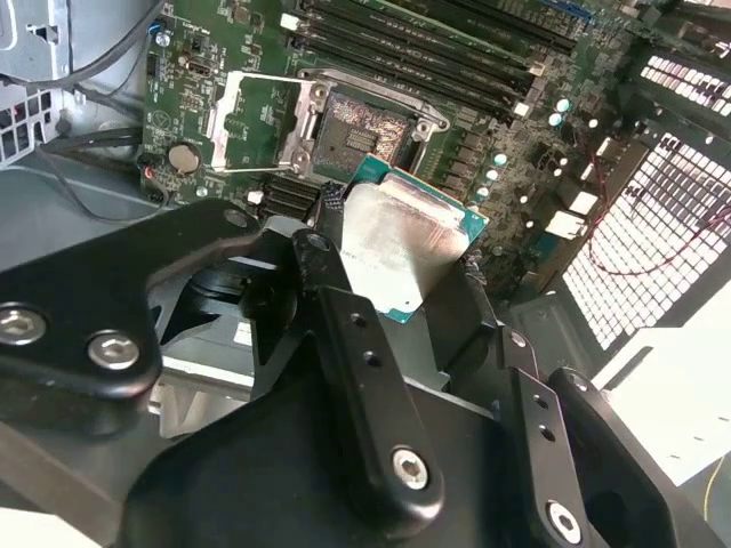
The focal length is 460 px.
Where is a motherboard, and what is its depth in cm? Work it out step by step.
Pixel: (483, 97)
Edge pixels: (144, 147), (587, 147)
Size in pixels = 587 - 144 = 443 px
Real size ~ 30.2 cm
Distance from the camera = focal length * real size / size in pixels = 460 * 30.2 / 443 = 31.4 cm
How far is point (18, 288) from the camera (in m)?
0.06
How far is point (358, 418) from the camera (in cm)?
6.5
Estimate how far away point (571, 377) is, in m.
0.11
